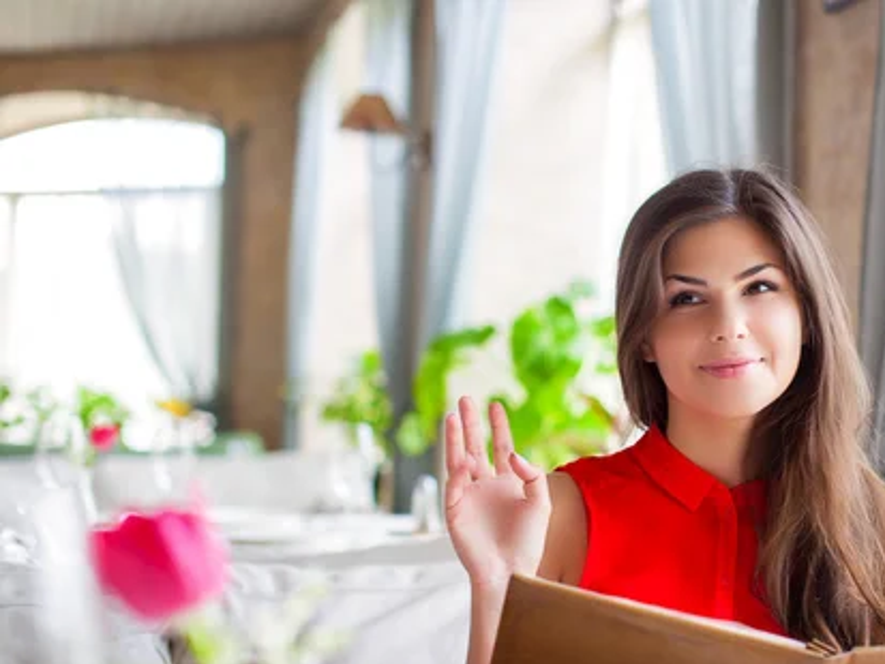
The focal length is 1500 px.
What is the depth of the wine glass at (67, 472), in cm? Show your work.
Endpoints: (70, 415), (86, 523)
Actual size: about 22.2 cm
Apparent size = sqrt((86 - 70)^2 + (523 - 415)^2) = 109 px
Distance = focal length * actual size / apparent size = 1500 * 22.2 / 109 = 305.5 cm
